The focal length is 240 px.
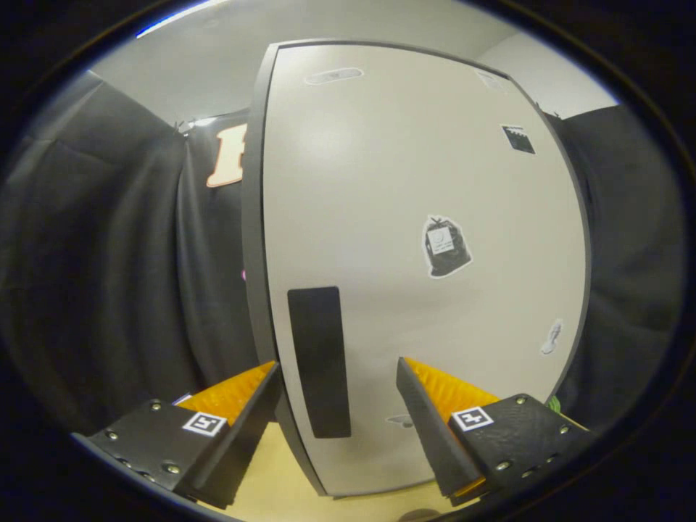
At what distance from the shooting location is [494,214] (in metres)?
0.164

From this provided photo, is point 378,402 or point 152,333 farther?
point 152,333

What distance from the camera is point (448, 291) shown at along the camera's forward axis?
16.1 cm

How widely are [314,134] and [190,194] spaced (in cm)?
73.8

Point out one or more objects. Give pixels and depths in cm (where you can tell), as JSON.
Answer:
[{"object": "small dark square sticker", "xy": [518, 138]}, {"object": "dark bag-shaped sticker", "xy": [447, 246], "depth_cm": 16.2}, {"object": "pale wall", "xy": [190, 72]}, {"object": "shoe cabinet door", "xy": [423, 218], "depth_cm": 16.1}, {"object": "light wooden floor", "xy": [276, 492]}]

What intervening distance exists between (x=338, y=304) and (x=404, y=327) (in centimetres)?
5.1

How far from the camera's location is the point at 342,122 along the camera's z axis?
0.158 meters

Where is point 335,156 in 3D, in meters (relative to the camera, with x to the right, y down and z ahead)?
(-0.009, -0.087, 0.157)

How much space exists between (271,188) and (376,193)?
0.241ft

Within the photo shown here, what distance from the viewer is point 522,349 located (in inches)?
6.54

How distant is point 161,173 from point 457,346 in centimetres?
97.1

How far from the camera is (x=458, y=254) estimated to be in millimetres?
162

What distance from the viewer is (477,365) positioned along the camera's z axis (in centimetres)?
16.3

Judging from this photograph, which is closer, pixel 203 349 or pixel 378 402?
pixel 378 402

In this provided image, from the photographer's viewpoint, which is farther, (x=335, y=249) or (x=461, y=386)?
(x=335, y=249)

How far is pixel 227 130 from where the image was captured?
70.6 centimetres

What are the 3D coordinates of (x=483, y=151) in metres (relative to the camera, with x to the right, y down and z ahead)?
(0.121, -0.113, 0.165)

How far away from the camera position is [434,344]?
0.528 feet
